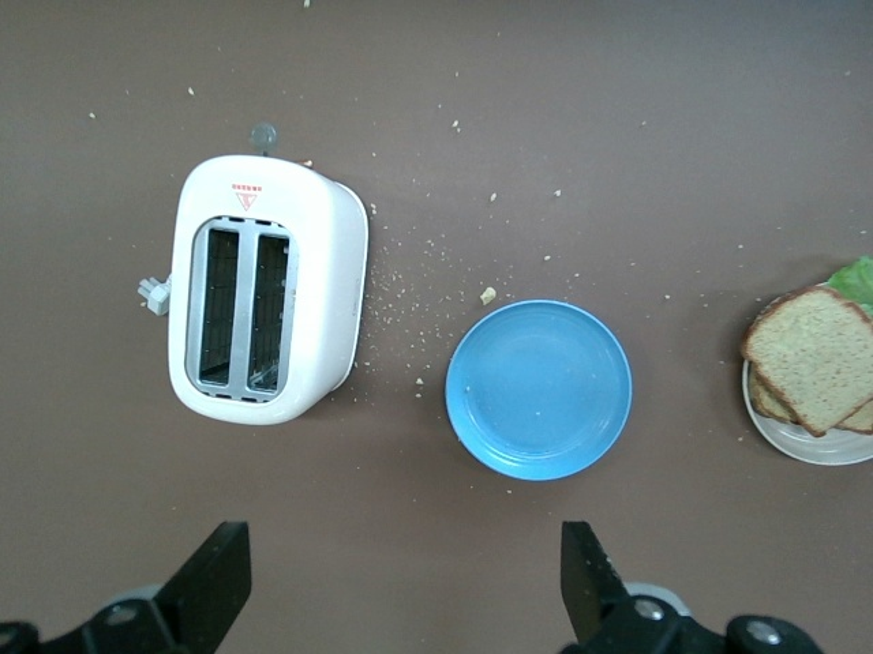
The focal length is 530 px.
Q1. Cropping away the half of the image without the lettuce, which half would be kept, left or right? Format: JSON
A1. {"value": "right"}

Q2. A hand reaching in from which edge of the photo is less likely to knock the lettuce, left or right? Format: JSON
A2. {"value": "left"}

